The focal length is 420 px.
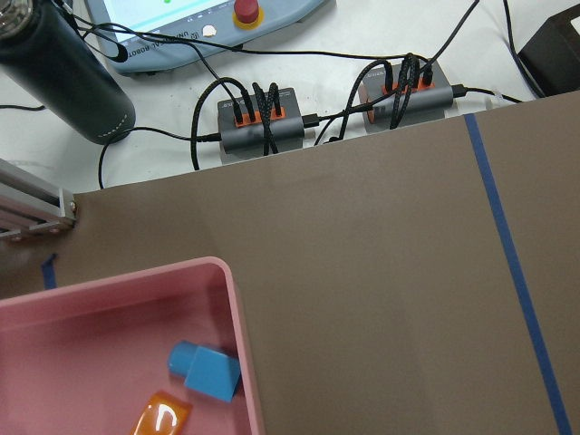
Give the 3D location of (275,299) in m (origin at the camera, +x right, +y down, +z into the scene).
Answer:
(-0.013, 0.072, 0.362)

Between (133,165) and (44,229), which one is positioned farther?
(133,165)

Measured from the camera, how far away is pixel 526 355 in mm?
348

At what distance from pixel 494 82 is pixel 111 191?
45.8 cm

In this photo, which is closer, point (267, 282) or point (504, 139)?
point (267, 282)

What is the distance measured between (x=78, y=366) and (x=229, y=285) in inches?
7.27

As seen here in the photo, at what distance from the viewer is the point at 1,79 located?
538 mm

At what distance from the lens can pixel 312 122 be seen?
18.89 inches

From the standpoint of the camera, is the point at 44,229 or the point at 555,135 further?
the point at 555,135

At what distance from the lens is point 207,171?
38.8 cm

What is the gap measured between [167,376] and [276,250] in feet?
0.456

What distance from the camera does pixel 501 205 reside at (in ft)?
1.236

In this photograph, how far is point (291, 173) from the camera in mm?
387

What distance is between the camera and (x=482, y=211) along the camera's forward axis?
0.376 m

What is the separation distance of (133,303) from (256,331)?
0.354 ft

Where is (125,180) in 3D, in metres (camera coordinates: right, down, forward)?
(-0.197, -0.042, 0.498)

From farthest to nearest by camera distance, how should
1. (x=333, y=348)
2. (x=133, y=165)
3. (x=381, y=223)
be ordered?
1. (x=133, y=165)
2. (x=381, y=223)
3. (x=333, y=348)

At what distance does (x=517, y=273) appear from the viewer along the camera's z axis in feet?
1.192

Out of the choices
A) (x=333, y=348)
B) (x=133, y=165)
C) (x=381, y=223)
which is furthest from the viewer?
(x=133, y=165)

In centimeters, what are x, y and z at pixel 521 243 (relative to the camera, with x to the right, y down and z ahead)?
(20.3, 2.4, 36.9)

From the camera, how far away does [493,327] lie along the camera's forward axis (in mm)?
354

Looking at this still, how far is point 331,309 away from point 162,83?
1.172ft

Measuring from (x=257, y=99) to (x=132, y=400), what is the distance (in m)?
0.291
